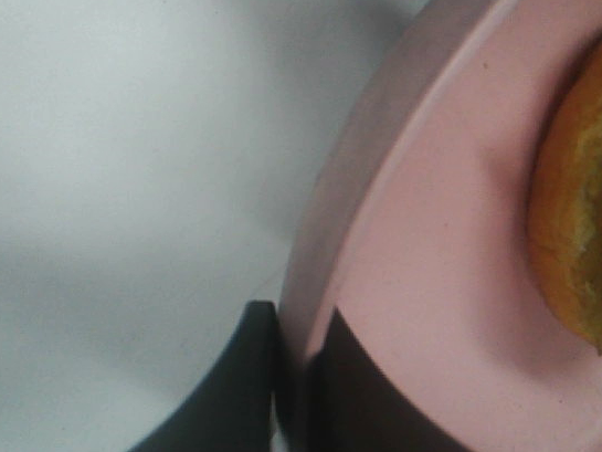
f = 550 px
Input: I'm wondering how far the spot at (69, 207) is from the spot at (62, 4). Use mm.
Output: The distance is about 69 mm.
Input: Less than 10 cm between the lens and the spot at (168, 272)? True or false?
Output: False.
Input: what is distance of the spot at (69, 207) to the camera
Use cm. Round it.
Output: It's about 20 cm away.
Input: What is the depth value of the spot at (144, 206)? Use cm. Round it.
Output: 21 cm.
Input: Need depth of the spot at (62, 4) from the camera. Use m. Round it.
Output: Its depth is about 0.17 m.
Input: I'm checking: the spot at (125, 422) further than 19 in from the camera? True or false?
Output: False.
